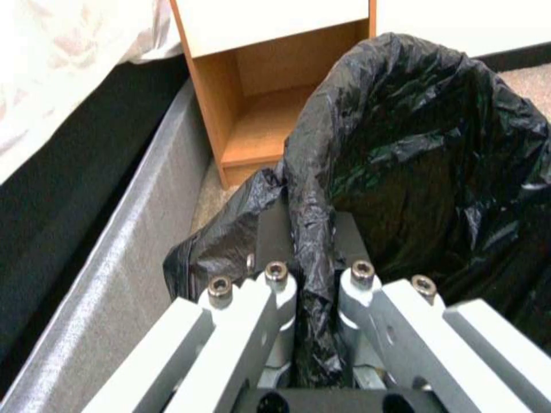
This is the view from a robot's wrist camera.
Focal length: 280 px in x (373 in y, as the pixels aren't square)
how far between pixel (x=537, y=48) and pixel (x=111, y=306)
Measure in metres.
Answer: 1.138 m
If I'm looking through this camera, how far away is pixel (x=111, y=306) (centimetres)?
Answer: 41.1 cm
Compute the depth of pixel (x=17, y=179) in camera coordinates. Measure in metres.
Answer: 0.322 m
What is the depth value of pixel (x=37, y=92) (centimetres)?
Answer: 31.0 cm
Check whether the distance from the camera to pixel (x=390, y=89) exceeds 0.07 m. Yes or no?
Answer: yes
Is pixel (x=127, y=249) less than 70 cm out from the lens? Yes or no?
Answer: yes
